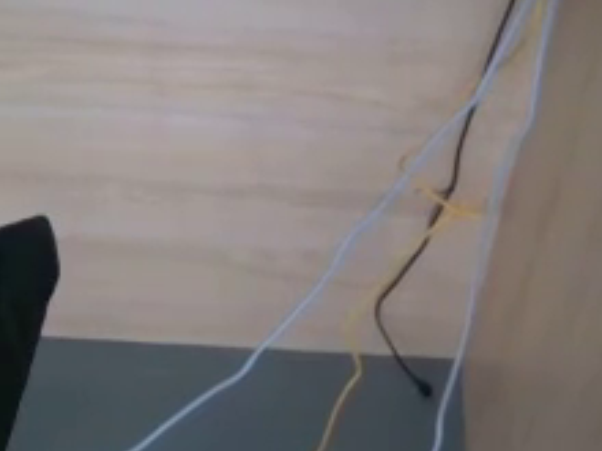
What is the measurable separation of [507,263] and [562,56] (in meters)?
0.275

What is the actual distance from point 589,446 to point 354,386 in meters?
0.594

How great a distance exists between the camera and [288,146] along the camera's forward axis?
3.567 feet

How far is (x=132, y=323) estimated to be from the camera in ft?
4.404

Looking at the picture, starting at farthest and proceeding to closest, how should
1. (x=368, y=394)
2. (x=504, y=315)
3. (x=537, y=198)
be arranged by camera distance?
(x=368, y=394), (x=504, y=315), (x=537, y=198)

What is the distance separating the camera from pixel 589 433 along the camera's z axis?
2.406ft

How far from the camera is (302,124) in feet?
3.485

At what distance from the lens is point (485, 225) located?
3.722ft

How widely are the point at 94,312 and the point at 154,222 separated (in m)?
0.218

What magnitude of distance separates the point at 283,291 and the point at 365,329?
0.444 ft

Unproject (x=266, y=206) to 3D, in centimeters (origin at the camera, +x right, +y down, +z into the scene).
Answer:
(-4.1, -2.1, 115.5)

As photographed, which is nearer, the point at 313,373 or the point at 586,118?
the point at 586,118

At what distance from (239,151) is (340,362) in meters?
0.391

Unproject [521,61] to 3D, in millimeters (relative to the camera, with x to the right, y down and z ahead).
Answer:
(228, -167, 947)

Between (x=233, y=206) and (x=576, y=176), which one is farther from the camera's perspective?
(x=233, y=206)

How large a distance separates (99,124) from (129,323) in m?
0.365

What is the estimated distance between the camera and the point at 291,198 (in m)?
1.144

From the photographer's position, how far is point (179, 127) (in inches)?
42.55

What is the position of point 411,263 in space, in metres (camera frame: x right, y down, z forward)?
(0.147, 0.053, 1.200)

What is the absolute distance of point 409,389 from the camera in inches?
51.06

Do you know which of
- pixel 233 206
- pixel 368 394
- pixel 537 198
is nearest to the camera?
pixel 537 198

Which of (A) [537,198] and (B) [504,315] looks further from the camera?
(B) [504,315]

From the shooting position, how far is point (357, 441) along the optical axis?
1.244m
